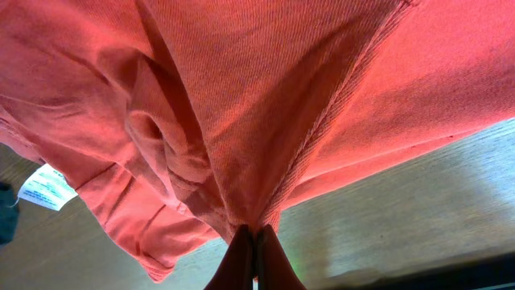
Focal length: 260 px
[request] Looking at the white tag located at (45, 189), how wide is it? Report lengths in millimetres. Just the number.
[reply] 28
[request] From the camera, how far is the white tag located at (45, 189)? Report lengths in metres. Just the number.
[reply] 0.183
